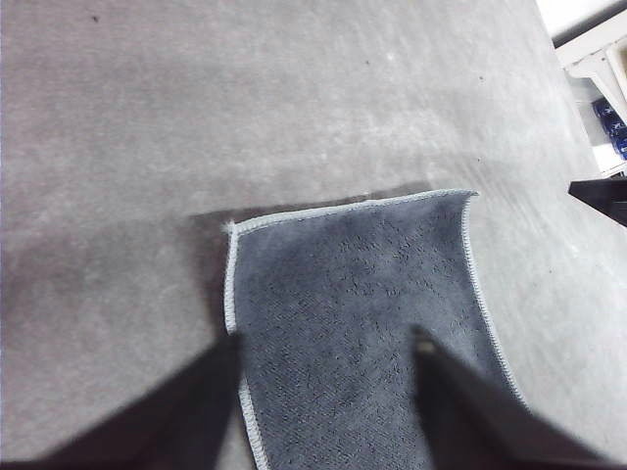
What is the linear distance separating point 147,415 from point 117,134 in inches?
7.04

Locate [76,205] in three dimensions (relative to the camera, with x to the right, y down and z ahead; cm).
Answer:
(-11.1, -1.3, 20.0)

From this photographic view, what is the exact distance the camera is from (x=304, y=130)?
31.5 centimetres

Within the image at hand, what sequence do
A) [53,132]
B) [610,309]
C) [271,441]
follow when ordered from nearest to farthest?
[53,132] → [271,441] → [610,309]

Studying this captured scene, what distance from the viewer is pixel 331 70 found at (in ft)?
1.167

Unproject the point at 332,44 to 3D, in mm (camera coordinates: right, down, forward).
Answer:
(5, -156, 367)

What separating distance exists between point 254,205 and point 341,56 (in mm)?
176

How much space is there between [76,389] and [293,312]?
11.6 cm

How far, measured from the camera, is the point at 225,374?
3.99 inches

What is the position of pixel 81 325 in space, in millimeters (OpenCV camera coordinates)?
(-102, 38, 187)

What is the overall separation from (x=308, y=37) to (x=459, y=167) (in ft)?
0.668

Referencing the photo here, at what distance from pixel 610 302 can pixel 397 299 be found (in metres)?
0.483

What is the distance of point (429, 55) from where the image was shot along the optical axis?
47.8 centimetres

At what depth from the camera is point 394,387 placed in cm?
29.1

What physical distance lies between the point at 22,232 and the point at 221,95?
0.453ft

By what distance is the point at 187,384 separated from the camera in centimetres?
9.0

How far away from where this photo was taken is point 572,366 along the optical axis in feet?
1.645

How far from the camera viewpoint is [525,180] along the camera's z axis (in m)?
0.563

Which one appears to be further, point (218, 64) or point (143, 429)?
point (218, 64)

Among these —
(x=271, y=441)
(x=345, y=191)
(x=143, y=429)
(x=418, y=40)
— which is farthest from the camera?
(x=418, y=40)

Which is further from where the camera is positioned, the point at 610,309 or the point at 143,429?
the point at 610,309

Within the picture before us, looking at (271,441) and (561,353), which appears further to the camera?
(561,353)

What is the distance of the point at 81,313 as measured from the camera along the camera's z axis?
0.618 feet
